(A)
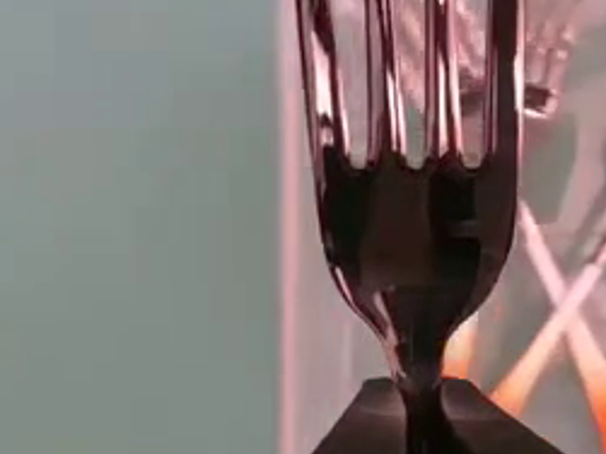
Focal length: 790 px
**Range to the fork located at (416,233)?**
10.2 centimetres

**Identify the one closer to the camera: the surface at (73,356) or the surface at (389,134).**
the surface at (389,134)

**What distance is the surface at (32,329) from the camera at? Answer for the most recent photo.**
27.5 centimetres

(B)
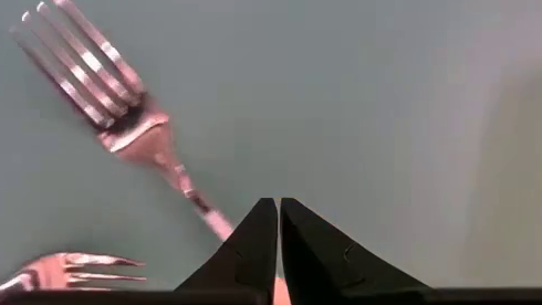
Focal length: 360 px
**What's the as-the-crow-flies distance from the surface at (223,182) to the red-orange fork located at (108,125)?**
5.1 centimetres

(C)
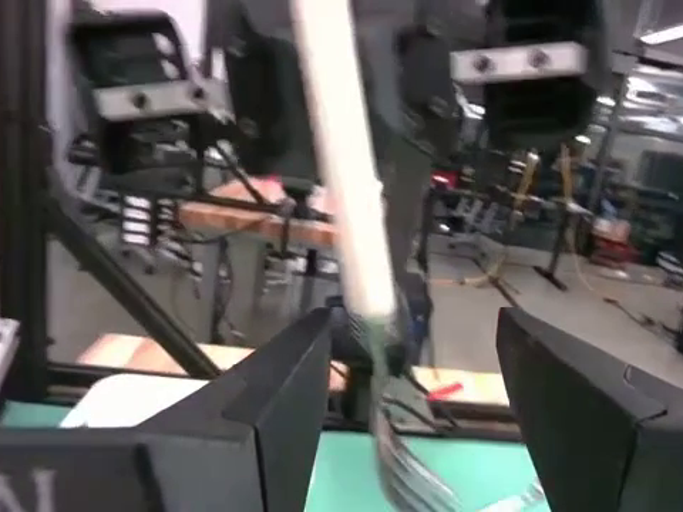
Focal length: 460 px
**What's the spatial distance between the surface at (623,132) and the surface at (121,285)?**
533.8 centimetres

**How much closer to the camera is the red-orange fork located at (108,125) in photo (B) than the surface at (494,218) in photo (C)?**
426.5 centimetres

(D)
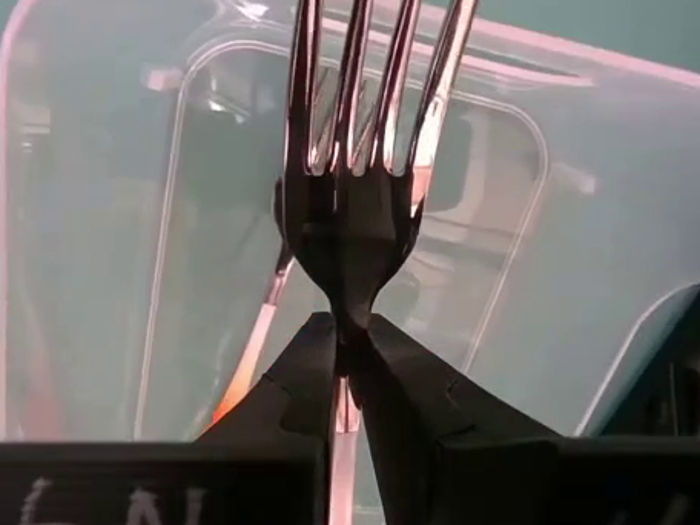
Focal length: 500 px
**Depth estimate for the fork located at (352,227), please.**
9.8 centimetres

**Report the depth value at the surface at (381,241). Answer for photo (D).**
10.0 centimetres

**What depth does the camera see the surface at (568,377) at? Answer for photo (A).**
25.0 centimetres

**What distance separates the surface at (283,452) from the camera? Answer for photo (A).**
27.5 centimetres

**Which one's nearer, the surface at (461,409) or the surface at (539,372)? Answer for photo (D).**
the surface at (461,409)

